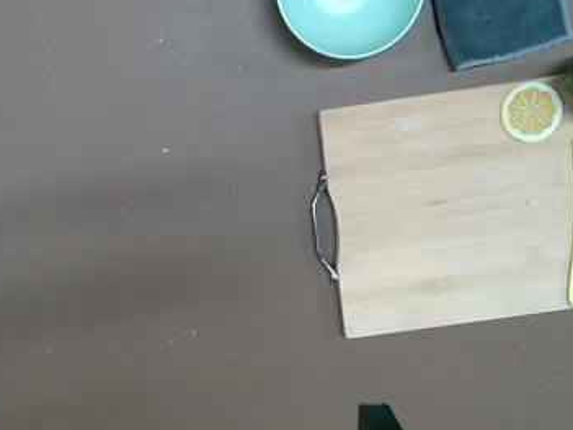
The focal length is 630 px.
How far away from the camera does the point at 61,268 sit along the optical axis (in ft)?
2.097

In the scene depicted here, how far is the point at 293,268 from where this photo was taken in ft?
2.171

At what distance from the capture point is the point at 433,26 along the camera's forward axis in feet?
2.046

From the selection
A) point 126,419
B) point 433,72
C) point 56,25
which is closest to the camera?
point 56,25

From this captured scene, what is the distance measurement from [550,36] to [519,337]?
0.309 metres

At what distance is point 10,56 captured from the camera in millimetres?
588

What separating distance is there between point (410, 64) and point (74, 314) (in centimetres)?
42.8

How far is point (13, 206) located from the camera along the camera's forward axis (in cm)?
62.0

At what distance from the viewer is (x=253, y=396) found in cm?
69.0

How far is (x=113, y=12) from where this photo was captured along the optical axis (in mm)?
589

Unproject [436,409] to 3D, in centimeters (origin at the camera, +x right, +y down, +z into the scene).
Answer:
(15.9, 20.9, 71.1)

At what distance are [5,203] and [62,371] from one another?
192 millimetres

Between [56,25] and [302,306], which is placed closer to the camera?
[56,25]

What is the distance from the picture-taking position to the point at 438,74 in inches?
24.92

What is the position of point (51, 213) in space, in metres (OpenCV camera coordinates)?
(-0.241, -0.002, 0.625)

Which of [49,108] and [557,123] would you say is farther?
[557,123]

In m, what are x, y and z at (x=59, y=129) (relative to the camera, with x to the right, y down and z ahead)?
(-0.227, -0.085, 0.608)

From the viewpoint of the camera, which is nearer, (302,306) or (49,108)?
(49,108)

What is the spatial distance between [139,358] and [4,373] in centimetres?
14.9

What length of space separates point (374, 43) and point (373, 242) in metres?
0.198

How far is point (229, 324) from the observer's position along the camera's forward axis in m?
0.669

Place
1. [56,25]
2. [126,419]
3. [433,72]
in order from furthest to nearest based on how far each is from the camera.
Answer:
[126,419] > [433,72] > [56,25]

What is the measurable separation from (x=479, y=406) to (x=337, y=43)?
16.40 inches
